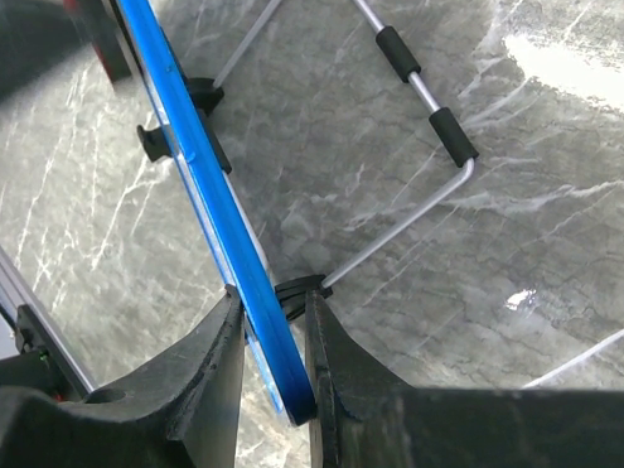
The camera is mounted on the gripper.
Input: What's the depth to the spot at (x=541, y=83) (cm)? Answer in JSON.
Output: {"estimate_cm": 20.1}
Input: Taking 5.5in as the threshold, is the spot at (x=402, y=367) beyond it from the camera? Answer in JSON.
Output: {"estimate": true}
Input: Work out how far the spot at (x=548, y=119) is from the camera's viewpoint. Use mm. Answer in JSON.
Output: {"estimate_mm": 201}
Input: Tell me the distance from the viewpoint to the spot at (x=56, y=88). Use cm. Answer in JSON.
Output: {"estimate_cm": 48.8}
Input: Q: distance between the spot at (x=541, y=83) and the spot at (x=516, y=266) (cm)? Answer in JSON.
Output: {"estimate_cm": 7.6}
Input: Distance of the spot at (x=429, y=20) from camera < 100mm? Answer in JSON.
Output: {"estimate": false}
